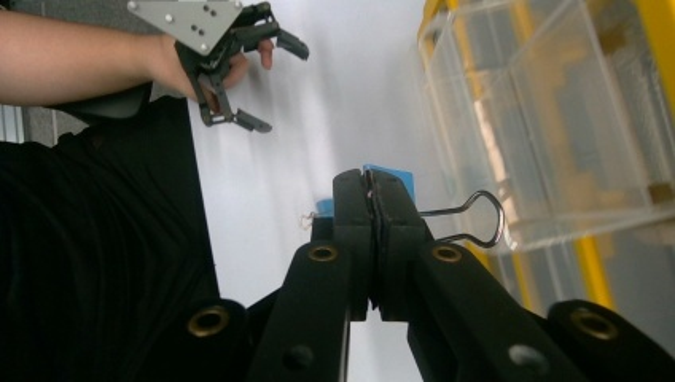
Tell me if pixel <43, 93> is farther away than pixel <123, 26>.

No

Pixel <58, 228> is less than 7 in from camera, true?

No

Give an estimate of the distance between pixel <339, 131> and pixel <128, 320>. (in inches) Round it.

15 in

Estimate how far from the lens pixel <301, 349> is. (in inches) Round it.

2 in

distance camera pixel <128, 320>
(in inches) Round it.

18 in

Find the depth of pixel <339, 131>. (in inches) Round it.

18 in

